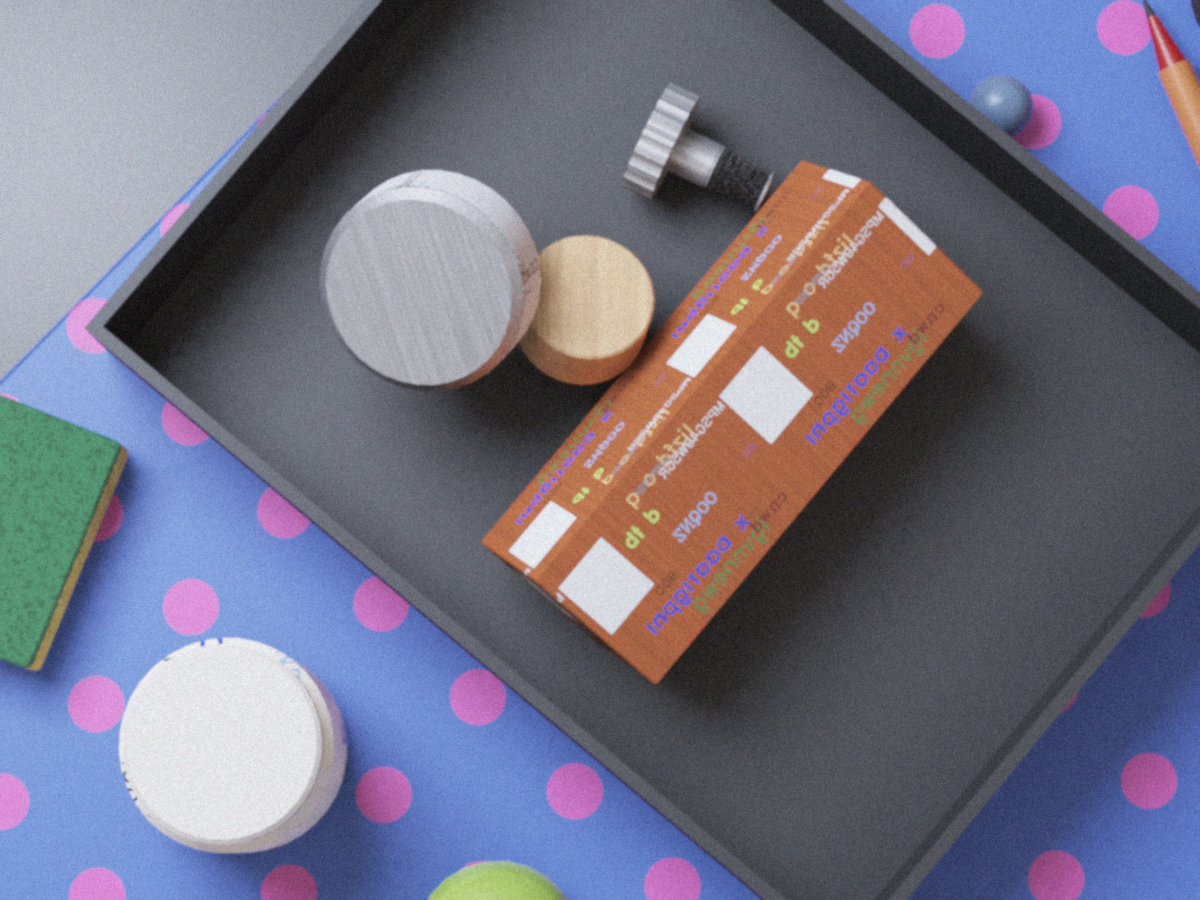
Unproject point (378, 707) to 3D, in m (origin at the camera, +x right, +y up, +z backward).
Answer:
(-0.093, -0.108, -1.620)

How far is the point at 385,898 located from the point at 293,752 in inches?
4.86

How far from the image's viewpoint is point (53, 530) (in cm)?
159.6

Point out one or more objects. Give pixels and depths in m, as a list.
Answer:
- box [733,416]: 1.543 m
- ball [1004,103]: 1.617 m

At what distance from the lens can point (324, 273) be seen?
5.086 feet

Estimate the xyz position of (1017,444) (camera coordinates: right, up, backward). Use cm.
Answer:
(17.6, 0.2, -162.7)

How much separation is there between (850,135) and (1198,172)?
0.487ft

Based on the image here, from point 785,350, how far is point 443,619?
17.4 centimetres

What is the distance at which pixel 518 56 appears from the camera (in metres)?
1.64

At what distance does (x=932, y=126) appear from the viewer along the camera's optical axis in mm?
1627

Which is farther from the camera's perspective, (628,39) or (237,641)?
(628,39)

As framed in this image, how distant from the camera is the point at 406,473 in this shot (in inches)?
64.03

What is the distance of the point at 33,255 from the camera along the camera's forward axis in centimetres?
235.7

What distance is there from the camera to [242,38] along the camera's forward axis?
237.0 centimetres

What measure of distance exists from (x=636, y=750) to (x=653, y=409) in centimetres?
15.5

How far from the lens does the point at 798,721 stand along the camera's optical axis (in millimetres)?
1616
